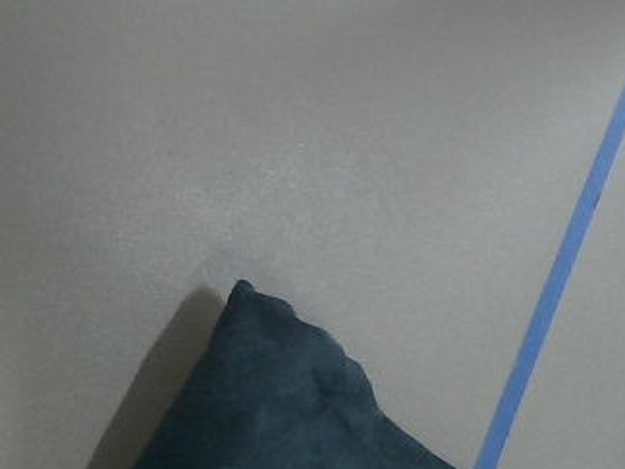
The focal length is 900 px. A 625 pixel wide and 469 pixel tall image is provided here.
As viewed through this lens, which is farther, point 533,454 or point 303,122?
point 533,454

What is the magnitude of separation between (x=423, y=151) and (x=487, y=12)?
0.062 metres

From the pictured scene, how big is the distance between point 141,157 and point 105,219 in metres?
0.020

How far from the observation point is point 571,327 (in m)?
0.343

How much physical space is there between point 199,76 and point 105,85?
29mm

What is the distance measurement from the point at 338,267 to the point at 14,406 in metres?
0.107

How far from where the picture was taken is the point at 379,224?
28.9 centimetres

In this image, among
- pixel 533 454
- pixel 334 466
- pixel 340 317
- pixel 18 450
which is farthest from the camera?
pixel 533 454

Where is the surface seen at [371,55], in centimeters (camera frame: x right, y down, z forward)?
(1.9, -5.7, 29.2)

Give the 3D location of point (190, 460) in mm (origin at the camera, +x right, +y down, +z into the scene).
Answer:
(-31, 57, 221)

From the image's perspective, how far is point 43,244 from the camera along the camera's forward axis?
0.222m

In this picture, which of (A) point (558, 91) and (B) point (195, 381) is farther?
(A) point (558, 91)

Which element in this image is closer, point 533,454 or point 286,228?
point 286,228

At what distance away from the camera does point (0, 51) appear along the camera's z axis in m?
0.220

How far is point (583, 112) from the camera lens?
35.5 centimetres

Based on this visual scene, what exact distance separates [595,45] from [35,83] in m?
0.229

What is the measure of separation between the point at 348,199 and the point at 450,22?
3.10 inches

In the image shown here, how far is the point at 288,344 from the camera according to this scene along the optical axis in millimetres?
237

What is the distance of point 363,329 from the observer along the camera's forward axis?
0.283 m

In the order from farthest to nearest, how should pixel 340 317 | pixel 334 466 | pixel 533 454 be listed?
pixel 533 454 → pixel 340 317 → pixel 334 466

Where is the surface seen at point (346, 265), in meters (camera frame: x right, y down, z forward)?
(0.010, 0.010, 0.280)

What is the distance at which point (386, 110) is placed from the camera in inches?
11.57

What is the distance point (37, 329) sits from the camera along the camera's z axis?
22.0cm
